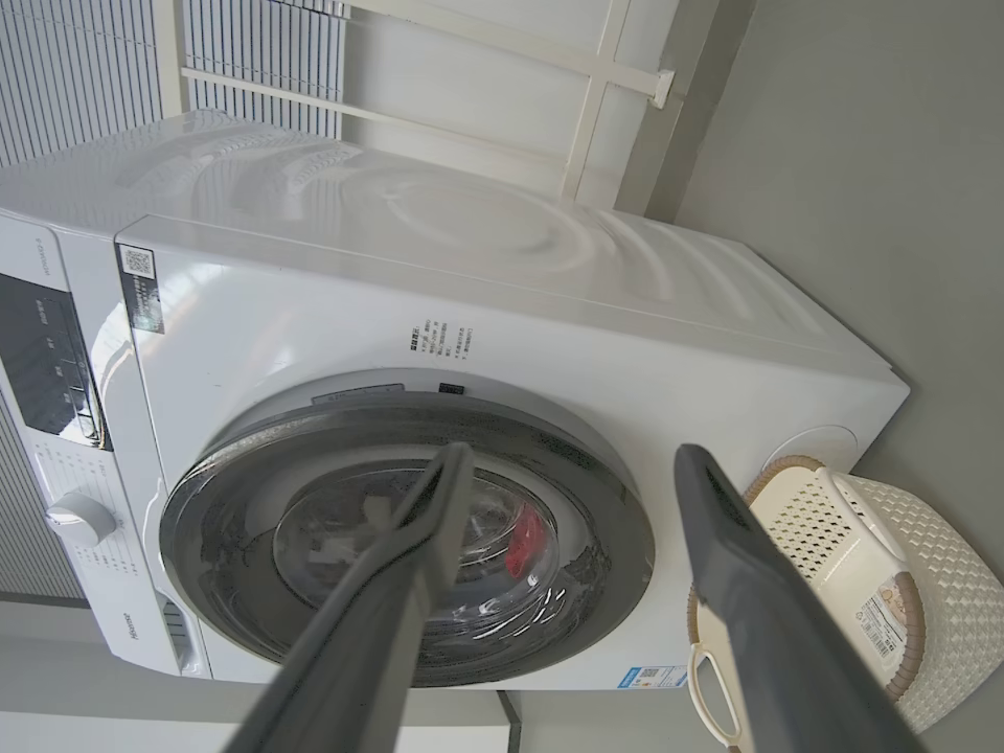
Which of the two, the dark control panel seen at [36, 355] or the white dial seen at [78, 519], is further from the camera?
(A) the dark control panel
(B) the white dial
(B) the white dial
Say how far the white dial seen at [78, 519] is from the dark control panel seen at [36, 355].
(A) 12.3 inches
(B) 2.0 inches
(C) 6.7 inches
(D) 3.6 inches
(C) 6.7 inches
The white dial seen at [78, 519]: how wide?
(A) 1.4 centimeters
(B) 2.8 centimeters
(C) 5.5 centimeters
(C) 5.5 centimeters
